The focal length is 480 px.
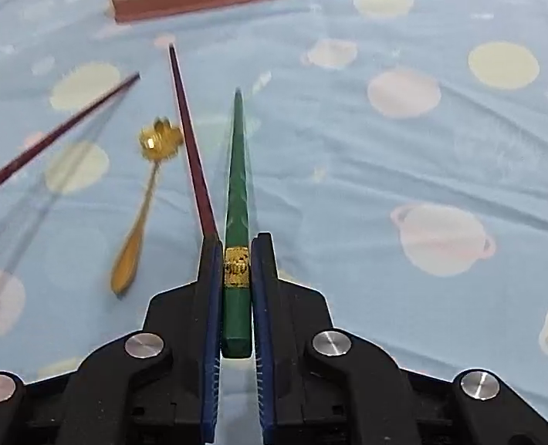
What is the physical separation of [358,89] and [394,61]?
4.0 cm

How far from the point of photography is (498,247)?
21.3cm

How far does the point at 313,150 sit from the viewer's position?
0.886 ft

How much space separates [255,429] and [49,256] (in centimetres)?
15.1

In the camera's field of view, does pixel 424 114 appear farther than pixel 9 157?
No

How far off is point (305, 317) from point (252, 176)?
18.3 centimetres

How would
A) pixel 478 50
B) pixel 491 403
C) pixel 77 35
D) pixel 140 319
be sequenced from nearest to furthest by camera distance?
pixel 491 403, pixel 140 319, pixel 478 50, pixel 77 35

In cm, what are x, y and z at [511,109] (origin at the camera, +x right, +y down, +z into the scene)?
(14.7, -6.3, 26.3)

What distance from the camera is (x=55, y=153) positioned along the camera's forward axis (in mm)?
302

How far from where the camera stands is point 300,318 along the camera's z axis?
88mm

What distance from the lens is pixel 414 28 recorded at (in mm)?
330

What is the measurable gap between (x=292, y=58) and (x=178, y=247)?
0.545 feet

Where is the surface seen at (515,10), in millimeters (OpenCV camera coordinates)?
(204, -164, 329)

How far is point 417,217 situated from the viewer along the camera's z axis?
9.11 inches

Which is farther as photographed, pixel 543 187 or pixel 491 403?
pixel 543 187

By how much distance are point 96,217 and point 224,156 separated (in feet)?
0.275

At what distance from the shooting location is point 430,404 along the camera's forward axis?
0.229ft

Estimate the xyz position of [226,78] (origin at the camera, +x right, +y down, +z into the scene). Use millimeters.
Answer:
(-33, -101, 324)

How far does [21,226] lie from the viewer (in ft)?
0.871

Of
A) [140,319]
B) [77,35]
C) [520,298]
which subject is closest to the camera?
[520,298]

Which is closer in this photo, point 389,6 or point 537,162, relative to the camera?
point 537,162

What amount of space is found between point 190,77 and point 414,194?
18.7 cm

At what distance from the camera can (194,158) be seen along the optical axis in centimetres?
28.0
